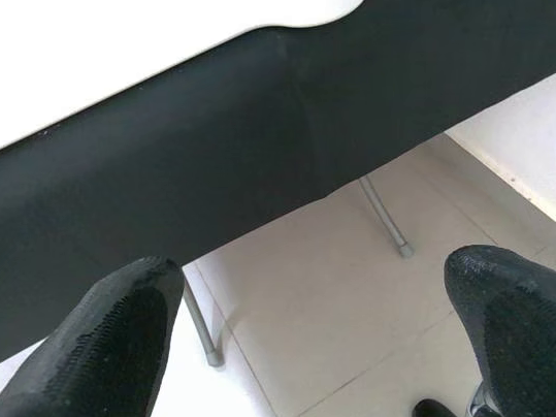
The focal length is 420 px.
Camera-to-surface at [99, 401] range?
approximately 6.4 cm

What is the distance between the camera and the surface at [250, 114]?
approximately 27.9 cm

From where the camera sits, does the surface at [254, 406] lie nearer than the surface at [501, 37]?
no

